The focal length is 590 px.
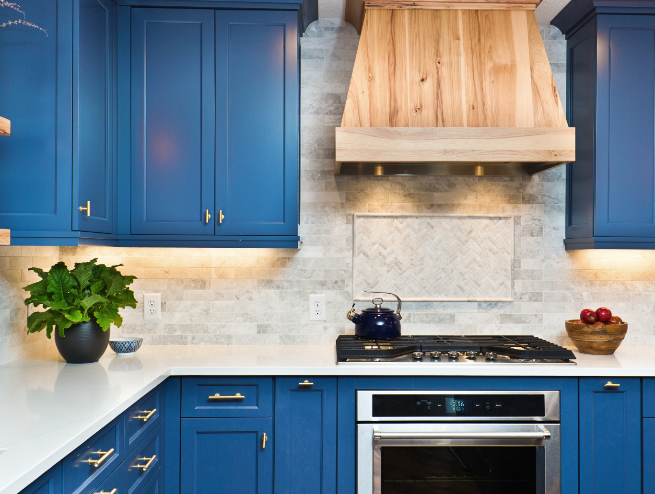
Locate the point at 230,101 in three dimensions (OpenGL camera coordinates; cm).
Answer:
(-42, 64, -261)

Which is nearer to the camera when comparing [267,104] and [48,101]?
[48,101]

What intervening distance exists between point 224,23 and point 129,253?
1179 millimetres

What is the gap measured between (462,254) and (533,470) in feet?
3.46

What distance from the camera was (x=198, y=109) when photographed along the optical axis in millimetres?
2608

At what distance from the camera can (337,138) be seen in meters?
2.40

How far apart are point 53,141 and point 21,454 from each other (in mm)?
1277

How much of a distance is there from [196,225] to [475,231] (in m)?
1.36

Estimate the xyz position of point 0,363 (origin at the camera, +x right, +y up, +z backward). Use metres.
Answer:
(-1.28, -0.46, -2.35)

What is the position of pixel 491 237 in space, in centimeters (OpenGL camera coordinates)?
(82, 5, -297)

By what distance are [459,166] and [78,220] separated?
1.61 meters

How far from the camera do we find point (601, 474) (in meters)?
2.39

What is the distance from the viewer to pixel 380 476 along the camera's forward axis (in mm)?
2336

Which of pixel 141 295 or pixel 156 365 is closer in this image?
pixel 156 365

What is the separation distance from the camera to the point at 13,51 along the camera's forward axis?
7.14 feet

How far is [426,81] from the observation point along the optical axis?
101 inches

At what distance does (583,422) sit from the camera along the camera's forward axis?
2.38 metres

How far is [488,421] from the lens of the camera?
7.66 ft

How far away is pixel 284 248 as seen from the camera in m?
2.76

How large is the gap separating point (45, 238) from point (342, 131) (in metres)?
1.19

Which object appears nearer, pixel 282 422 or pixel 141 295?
pixel 282 422
